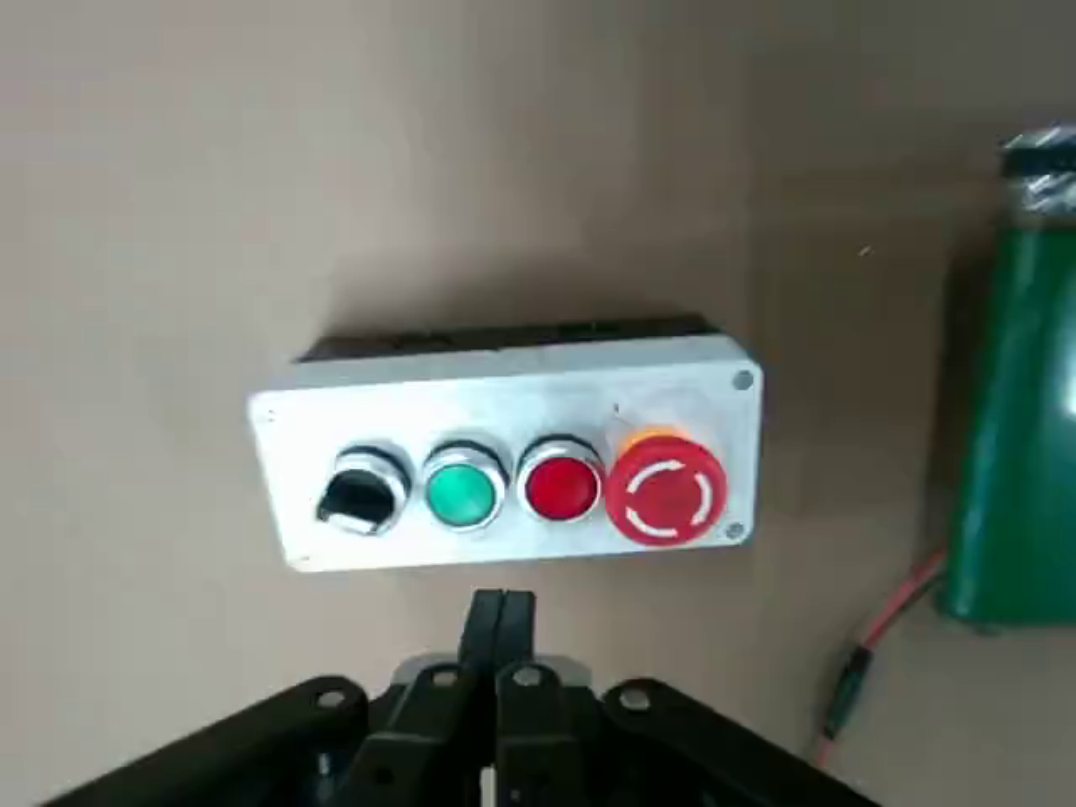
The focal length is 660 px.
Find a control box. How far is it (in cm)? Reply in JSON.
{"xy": [596, 437], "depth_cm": 22.0}
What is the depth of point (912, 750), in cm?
36.5
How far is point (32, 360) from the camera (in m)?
0.276
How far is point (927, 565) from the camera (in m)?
0.318
